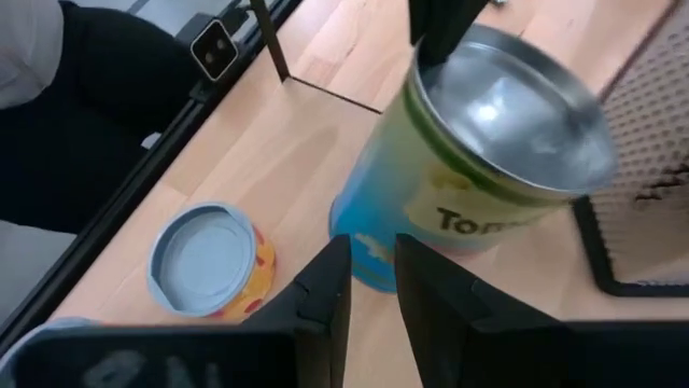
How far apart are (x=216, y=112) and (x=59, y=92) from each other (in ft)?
1.331

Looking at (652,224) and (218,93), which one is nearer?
(652,224)

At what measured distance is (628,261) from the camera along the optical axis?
202 millimetres

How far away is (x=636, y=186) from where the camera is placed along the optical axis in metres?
0.193

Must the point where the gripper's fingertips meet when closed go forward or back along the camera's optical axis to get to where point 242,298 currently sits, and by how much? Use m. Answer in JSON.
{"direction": "forward", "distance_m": 0.080}

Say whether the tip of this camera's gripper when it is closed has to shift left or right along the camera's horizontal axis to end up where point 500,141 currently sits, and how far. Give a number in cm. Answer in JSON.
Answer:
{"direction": "right", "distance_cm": 3.7}

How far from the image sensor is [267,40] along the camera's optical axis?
24.7 centimetres

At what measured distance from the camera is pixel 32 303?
28.2 cm

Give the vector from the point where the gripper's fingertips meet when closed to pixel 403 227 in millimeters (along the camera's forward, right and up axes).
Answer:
(9, 9, 7)

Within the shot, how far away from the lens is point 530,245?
0.241 metres

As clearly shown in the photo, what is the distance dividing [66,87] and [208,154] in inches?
16.93

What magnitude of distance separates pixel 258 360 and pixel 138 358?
12 millimetres

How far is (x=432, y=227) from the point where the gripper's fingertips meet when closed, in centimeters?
1.9

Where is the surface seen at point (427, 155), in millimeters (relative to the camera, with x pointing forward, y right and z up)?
(95, 23, 10)

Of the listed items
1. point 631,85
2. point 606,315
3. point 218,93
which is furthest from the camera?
point 218,93

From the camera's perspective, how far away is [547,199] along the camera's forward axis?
89 mm

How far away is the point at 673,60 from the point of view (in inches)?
6.59

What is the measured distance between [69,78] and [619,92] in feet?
2.366

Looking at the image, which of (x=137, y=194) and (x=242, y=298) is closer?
(x=242, y=298)

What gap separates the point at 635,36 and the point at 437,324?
0.360m

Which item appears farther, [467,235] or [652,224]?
[652,224]

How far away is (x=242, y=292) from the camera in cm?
18.5

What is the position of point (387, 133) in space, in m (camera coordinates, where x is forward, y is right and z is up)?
(0.111, 0.013, 0.019)

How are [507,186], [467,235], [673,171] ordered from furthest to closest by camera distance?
[673,171] → [467,235] → [507,186]

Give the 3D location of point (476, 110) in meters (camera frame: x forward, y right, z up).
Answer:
(0.110, 0.041, 0.026)

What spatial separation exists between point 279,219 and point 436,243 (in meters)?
0.137

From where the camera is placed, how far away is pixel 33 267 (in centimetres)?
125.9
